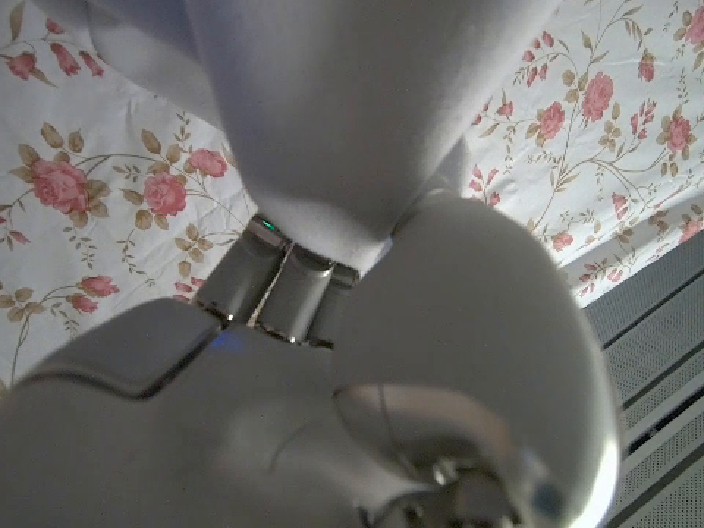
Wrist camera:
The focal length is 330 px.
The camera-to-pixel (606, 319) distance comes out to 148.6 cm.
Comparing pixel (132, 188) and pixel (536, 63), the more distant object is pixel (536, 63).
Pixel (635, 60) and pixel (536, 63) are 19.6 cm apart.
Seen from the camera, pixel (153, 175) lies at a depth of 39.1 cm.
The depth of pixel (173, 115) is 37.9 cm.
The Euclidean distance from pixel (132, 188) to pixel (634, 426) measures 155.8 cm.
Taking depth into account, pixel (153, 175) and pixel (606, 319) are 178.4 cm apart.
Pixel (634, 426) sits 113.5 cm from the camera.
